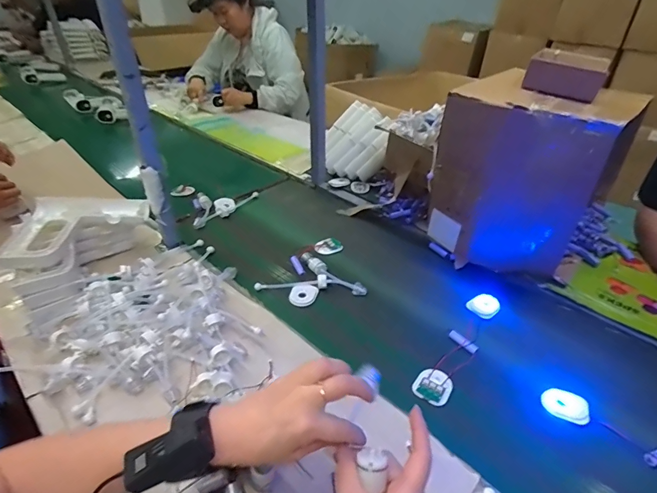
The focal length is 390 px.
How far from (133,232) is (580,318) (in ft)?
2.879

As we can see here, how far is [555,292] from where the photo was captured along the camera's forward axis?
29.49 inches

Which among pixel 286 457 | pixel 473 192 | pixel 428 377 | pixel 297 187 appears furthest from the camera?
pixel 297 187

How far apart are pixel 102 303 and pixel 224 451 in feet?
1.358

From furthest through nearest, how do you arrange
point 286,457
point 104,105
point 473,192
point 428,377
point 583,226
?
point 104,105, point 583,226, point 473,192, point 428,377, point 286,457

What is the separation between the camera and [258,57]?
164.2cm

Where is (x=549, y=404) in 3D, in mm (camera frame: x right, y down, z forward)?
(314, 224, 557)

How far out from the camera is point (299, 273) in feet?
2.599

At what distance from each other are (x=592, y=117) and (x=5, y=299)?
3.418 ft

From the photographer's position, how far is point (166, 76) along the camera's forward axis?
213.5 cm

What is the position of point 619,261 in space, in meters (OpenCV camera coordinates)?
(0.626, 0.033, 0.846)

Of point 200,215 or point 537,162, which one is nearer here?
point 537,162

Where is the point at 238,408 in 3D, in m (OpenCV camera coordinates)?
(-0.082, 0.148, 0.358)

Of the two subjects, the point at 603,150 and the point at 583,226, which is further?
the point at 583,226

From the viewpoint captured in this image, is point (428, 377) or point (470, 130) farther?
point (470, 130)

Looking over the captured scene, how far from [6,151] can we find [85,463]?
96.7 cm

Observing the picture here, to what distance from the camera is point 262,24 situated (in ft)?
5.329

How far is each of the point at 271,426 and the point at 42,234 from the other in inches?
24.47

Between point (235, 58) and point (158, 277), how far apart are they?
4.466 ft

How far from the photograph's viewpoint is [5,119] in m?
1.602

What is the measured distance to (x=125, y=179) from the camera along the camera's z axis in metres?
2.002

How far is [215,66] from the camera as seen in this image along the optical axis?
5.633ft

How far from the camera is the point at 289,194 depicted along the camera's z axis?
107.4 cm
